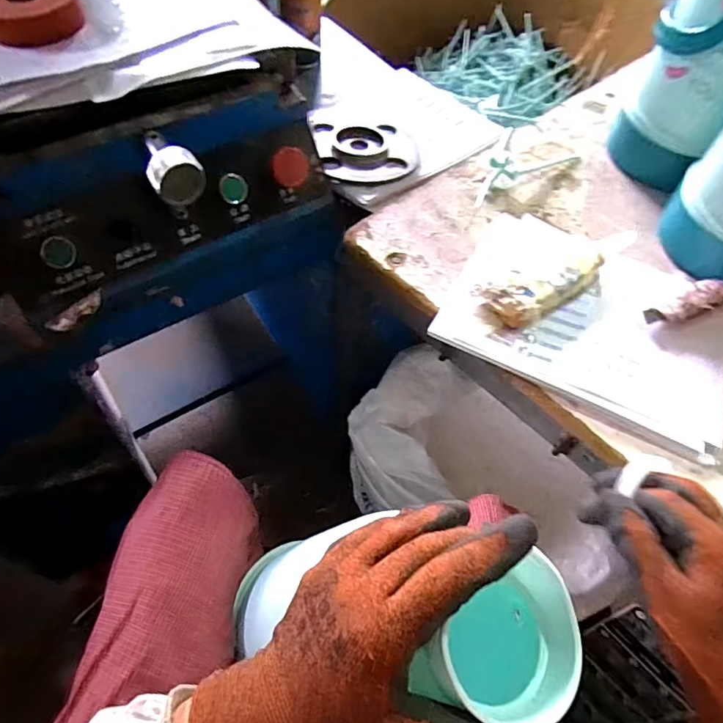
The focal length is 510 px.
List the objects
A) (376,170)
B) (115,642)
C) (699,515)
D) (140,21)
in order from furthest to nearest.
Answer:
1. (376,170)
2. (140,21)
3. (115,642)
4. (699,515)

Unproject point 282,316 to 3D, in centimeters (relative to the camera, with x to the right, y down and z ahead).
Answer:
(-16.3, -9.0, 104.3)

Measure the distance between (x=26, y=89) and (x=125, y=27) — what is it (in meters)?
0.136

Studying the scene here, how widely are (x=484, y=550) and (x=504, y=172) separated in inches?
21.56

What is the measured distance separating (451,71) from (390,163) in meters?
0.642

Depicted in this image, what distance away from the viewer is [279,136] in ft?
1.844

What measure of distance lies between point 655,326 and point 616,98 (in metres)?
0.457

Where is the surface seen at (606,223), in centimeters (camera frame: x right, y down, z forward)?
(29.0, -16.2, 63.9)

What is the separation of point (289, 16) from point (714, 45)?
54.4 cm

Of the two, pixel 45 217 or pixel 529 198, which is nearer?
pixel 45 217

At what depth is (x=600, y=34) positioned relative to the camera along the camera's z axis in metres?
1.149

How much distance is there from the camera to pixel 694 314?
51.4cm

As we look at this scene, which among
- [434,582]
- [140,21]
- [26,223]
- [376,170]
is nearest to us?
[434,582]

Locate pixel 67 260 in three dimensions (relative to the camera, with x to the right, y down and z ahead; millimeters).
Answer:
(-279, -95, 475)

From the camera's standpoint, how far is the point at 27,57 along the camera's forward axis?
19.11 inches

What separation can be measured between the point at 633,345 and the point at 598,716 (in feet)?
1.354

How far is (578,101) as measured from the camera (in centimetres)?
80.3

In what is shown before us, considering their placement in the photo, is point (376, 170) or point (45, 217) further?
point (376, 170)

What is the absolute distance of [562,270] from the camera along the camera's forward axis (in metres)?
0.522

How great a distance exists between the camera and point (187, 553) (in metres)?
0.423

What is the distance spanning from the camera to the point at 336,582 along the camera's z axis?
225 millimetres

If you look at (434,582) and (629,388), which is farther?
(629,388)

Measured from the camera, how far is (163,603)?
1.292 ft
